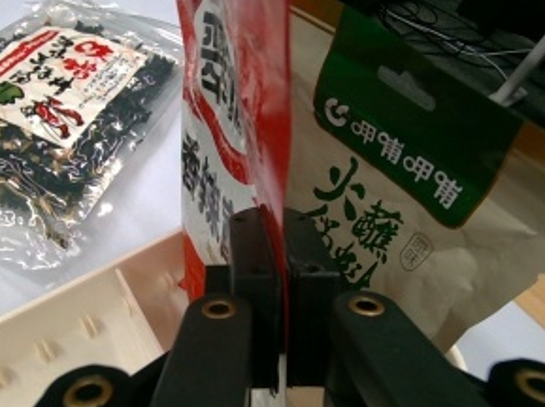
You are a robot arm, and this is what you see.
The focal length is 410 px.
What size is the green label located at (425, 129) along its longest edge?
0.072 m

